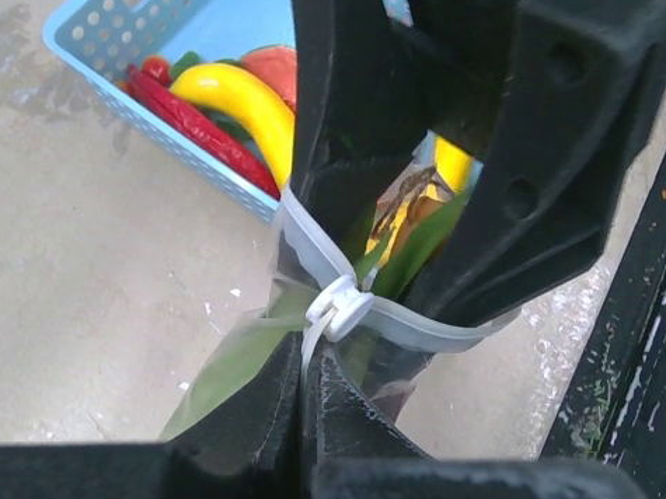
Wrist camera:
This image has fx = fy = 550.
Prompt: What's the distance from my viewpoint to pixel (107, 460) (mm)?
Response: 33 millimetres.

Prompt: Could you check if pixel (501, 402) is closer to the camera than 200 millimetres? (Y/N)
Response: N.

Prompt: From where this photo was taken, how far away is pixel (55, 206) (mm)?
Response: 400 millimetres.

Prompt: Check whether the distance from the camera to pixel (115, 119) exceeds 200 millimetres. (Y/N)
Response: Y.

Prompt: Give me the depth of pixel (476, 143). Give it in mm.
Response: 181 millimetres.

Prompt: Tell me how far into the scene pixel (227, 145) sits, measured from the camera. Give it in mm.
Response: 377 millimetres.

